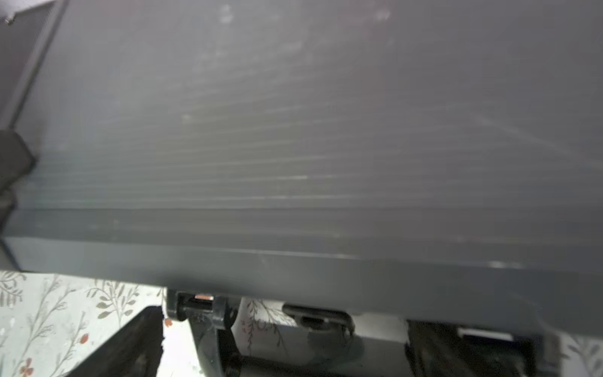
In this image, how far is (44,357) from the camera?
0.188 metres

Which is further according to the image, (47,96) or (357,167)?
(47,96)

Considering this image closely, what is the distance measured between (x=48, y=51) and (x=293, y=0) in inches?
5.32

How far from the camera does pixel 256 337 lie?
0.154 m

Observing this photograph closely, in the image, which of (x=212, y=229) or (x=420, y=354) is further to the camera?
(x=420, y=354)

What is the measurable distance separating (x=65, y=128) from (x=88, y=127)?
0.56 inches

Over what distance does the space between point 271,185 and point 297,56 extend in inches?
1.56

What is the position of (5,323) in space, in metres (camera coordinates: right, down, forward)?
(-0.257, 0.110, 0.208)

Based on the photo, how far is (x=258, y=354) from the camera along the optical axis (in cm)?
15.1

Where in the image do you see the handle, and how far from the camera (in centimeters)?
[318, 372], 12.8 centimeters

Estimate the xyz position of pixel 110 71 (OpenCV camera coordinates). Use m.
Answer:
(-0.082, -0.047, 0.102)

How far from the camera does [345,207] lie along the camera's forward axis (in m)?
0.061

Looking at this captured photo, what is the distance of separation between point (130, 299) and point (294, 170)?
0.619 ft

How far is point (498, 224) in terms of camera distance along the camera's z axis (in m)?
0.052

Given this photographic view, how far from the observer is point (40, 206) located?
90 millimetres

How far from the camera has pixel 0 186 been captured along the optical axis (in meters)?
0.089

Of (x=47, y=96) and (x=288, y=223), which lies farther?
(x=47, y=96)

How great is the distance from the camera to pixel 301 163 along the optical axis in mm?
67
